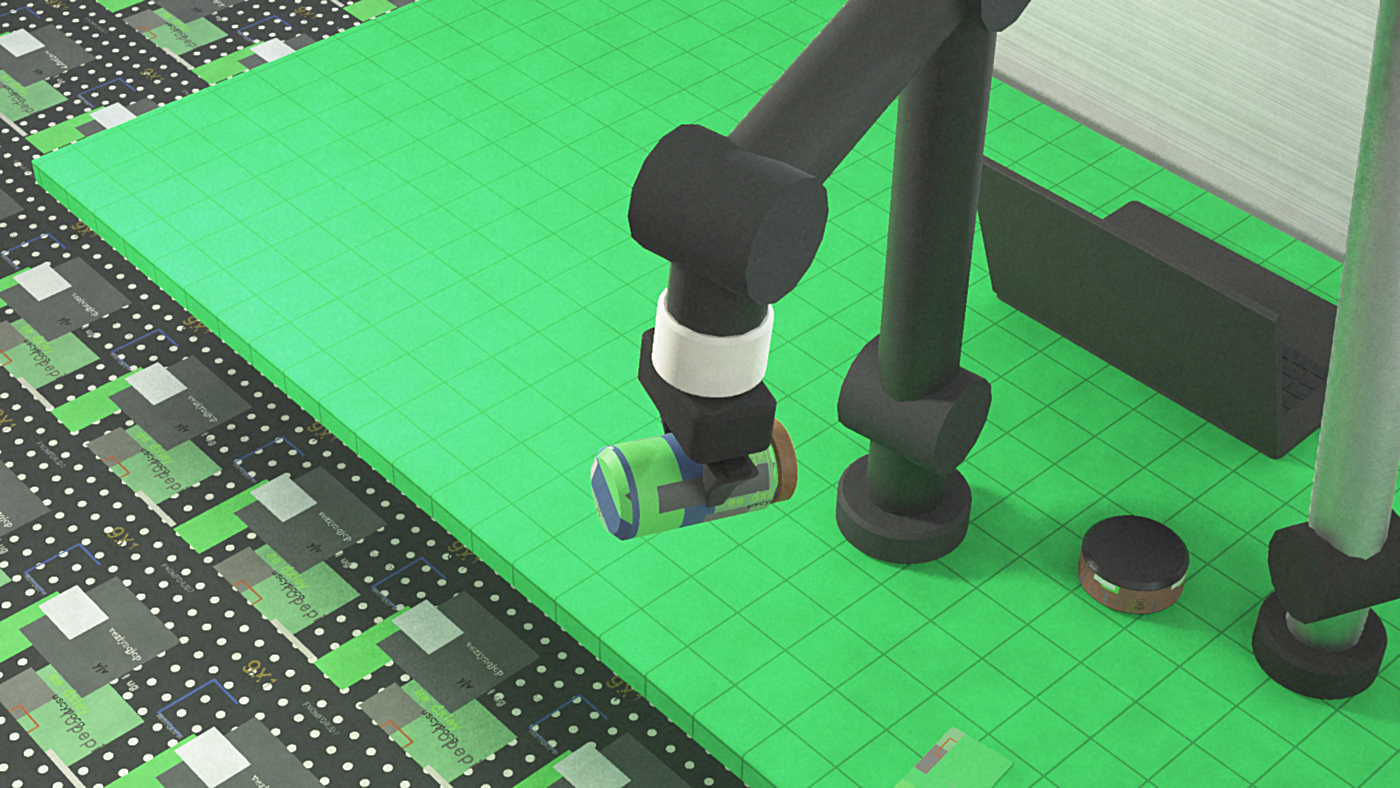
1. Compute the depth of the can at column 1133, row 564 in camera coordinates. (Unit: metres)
1.68 metres
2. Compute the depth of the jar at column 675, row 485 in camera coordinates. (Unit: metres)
1.40 metres
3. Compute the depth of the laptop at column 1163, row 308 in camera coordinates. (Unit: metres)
1.78 metres
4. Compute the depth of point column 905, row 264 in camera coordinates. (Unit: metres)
1.56 metres
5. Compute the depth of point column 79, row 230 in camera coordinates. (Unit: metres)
3.11 metres
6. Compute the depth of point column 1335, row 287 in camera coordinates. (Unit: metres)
2.02 metres
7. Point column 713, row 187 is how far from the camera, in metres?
1.26 metres
